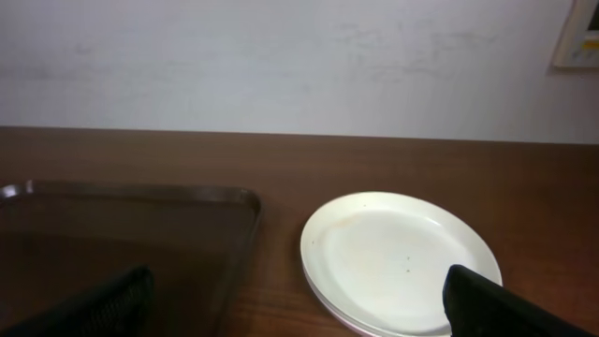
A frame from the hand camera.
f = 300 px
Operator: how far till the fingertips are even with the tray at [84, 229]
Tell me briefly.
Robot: Estimated 23.9 centimetres.
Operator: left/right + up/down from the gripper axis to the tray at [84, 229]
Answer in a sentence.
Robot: Move the gripper 27.0 centimetres to the left and 15.8 centimetres down.
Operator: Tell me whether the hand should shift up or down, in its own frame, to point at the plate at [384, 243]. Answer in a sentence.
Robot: Move down.
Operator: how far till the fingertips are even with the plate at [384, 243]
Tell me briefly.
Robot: Estimated 20.3 centimetres.
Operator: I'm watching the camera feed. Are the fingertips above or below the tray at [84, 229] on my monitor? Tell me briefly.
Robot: In the shot, the fingertips are below the tray at [84, 229].
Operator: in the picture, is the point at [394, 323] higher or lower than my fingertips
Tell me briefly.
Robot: In the picture, the point at [394, 323] appears lower than the fingertips.
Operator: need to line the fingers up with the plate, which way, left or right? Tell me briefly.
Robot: Looks like right.
